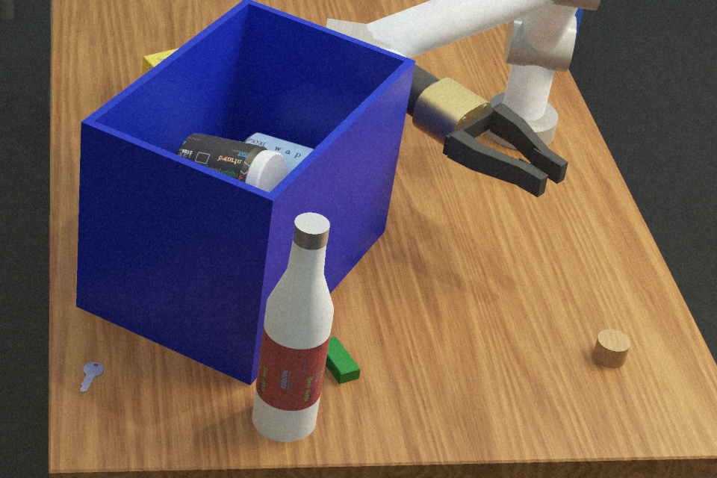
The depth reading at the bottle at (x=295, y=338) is 1.30 m.
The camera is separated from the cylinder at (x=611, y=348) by 1.51 m.
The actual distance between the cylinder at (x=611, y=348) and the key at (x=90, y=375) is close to 0.52 m.
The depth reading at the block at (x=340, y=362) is 1.46 m.
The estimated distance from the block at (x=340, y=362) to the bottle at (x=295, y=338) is 0.16 m.
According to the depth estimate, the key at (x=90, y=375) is 1.41 m from the camera.
